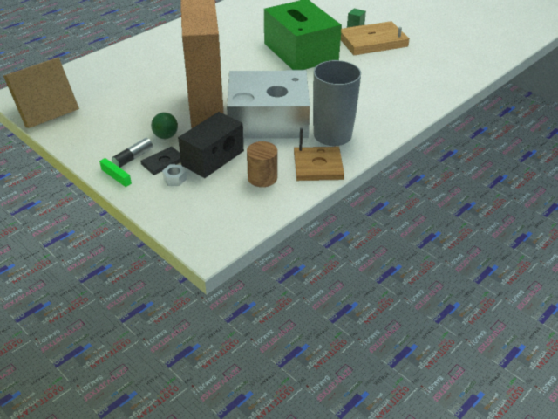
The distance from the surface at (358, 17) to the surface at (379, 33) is 6.2 cm.
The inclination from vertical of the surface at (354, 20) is 0°.
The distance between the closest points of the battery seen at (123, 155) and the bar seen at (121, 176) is 0.8 cm.
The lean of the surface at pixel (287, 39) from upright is 0°.
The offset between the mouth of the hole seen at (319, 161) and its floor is 0.5 cm.
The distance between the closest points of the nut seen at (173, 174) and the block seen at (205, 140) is 1.3 cm.
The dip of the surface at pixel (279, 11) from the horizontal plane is 0°.
